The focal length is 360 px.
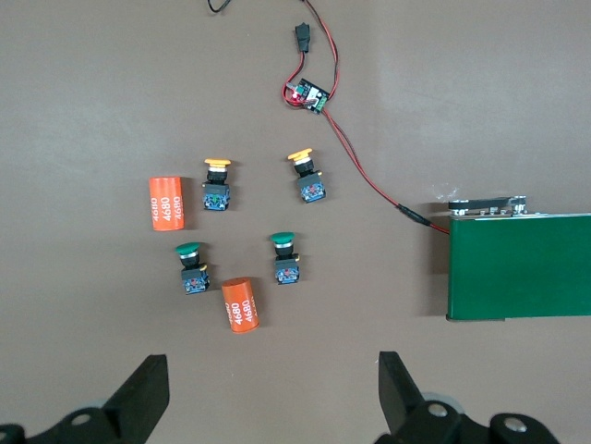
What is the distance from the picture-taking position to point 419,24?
1.726 feet

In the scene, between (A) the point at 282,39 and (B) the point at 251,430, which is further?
(B) the point at 251,430

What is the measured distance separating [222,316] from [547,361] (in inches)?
21.94

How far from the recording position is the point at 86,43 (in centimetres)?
53.8

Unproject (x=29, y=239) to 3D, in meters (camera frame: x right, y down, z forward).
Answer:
(-0.447, 0.022, 0.588)

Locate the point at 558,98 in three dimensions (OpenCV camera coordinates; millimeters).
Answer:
(394, -193, 538)

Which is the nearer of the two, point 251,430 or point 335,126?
point 335,126

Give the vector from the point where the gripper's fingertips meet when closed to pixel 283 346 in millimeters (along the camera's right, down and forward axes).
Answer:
(-16, 143, 445)

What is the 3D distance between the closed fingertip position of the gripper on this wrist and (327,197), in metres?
0.423

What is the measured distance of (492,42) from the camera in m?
0.528

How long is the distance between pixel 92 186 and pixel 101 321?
23.0 cm

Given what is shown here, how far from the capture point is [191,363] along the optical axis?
61.7 centimetres

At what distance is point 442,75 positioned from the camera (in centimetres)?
53.6

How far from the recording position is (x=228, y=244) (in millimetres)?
587

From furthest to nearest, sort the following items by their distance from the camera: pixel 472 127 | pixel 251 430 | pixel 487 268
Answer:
pixel 251 430, pixel 472 127, pixel 487 268

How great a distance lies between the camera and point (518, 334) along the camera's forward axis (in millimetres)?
597

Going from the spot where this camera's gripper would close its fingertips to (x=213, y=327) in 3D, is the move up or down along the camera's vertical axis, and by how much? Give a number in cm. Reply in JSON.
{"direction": "down", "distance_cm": 11.1}

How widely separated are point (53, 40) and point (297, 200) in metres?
0.443

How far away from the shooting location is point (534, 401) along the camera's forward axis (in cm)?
61.5

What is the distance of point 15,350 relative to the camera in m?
0.619

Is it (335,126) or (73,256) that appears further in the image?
(73,256)

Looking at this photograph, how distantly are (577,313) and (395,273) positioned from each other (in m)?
0.259

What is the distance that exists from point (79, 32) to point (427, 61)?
52.6 centimetres

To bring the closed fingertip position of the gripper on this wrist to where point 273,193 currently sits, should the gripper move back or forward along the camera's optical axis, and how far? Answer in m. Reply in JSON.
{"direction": "forward", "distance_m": 0.407}

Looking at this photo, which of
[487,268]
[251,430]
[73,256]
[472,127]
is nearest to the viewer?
[487,268]

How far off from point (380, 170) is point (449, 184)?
0.361ft

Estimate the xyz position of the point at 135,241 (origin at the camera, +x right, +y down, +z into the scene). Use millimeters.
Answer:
(-269, 26, 587)
